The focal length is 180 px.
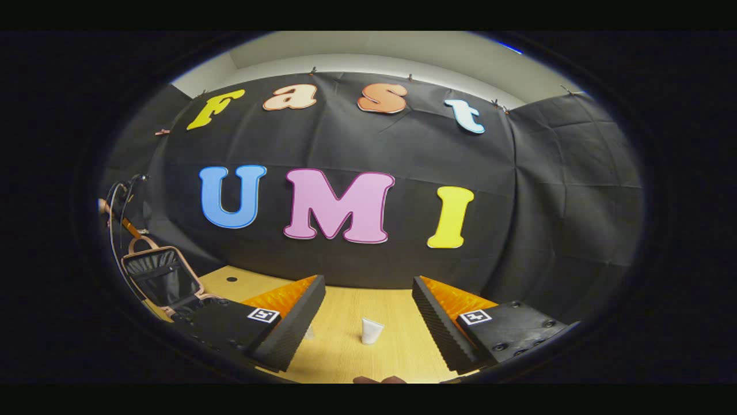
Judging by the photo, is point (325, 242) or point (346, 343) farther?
point (325, 242)

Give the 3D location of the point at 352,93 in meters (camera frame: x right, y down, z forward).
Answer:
(-0.068, -0.612, 0.521)

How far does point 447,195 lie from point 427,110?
0.41m

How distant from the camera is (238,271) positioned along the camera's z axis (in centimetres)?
67.5

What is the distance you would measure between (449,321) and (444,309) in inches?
0.56

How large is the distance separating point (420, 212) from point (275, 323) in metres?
0.60

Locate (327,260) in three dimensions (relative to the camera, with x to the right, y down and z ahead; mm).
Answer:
(-157, 168, 631)

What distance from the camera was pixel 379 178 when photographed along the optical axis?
575mm

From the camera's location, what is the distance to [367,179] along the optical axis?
573 mm

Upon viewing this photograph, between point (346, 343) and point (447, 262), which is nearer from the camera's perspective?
point (346, 343)

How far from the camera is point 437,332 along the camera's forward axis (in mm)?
76

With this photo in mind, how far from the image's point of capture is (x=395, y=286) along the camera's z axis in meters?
0.68

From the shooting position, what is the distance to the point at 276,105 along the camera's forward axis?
0.48 m

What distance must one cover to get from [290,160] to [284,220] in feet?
0.83

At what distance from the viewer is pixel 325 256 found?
62.6cm

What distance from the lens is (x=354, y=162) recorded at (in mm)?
563

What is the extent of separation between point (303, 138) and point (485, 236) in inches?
34.54

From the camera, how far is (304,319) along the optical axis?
87mm

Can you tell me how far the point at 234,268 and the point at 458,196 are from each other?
1.15 metres

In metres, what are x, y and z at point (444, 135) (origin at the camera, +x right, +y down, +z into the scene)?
(0.297, -0.383, 0.555)

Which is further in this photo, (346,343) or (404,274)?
(404,274)
